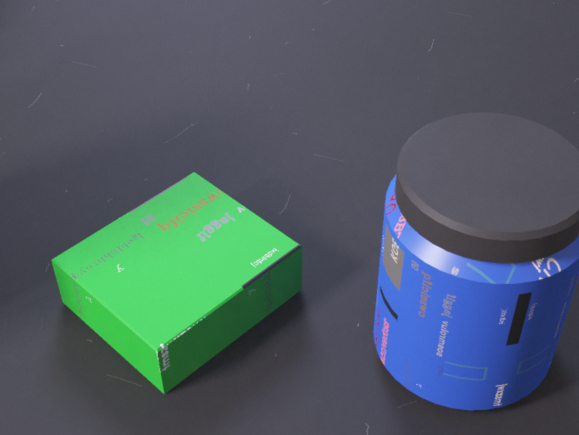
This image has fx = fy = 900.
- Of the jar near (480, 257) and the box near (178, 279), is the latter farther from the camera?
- yes
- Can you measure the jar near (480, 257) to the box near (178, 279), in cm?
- The distance is about 13.6 cm.
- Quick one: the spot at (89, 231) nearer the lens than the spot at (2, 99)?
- yes
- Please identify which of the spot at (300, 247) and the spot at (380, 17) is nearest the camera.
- That would be the spot at (300, 247).
